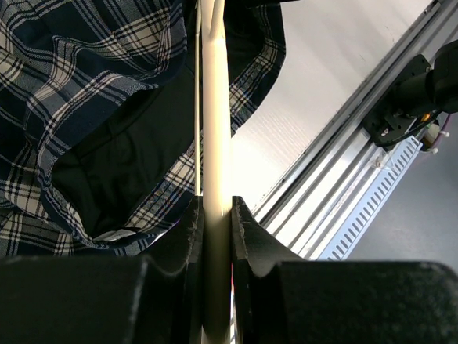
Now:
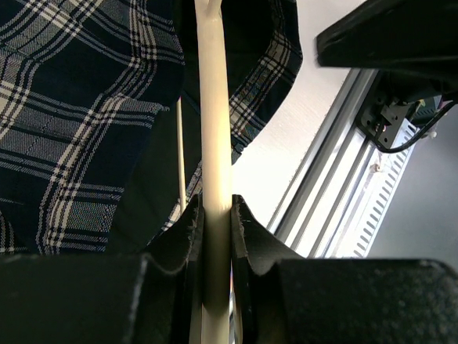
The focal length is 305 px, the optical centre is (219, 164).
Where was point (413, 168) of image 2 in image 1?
[413, 175]
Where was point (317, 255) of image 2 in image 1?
[314, 222]
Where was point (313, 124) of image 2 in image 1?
[324, 116]
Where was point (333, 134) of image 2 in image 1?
[341, 128]
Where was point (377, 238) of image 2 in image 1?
[372, 226]
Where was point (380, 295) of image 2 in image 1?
on the gripper
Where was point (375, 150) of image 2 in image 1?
[377, 150]
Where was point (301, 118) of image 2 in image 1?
[315, 108]
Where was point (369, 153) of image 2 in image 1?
[371, 152]
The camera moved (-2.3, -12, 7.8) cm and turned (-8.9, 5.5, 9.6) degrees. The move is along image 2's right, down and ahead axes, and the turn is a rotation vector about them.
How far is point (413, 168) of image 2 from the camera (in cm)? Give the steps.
Match in image 1: (413, 175)
Lens distortion: small
With the camera's turn undone = (413, 175) rotated by (8.9, -5.5, -9.6) degrees = (372, 99)
Disparity in y = 99 − 168 = -69 px
Pixels from centre = 99 − 164 = -65 px
Depth = (focal length × move down − pixels from centre × move ahead) ÷ disparity = (305 × (-12) − (-65) × 7.8) ÷ (-69) = (-3660 − (-507)) ÷ (-69) = -3153 ÷ (-69) = 45.7 cm
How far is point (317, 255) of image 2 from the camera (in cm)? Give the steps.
Match in image 1: (314, 222)
Lens distortion: small
With the camera's turn undone = (314, 222) rotated by (8.9, -5.5, -9.6) degrees = (286, 160)
Disparity in y = 160 − 255 = -95 px
Pixels from centre = 160 − 164 = -4 px
Depth = (focal length × move down − pixels from centre × move ahead) ÷ disparity = (305 × (-12) − (-4) × 7.8) ÷ (-95) = (-3660 − (-31.2)) ÷ (-95) = -3628.8 ÷ (-95) = 38.2 cm
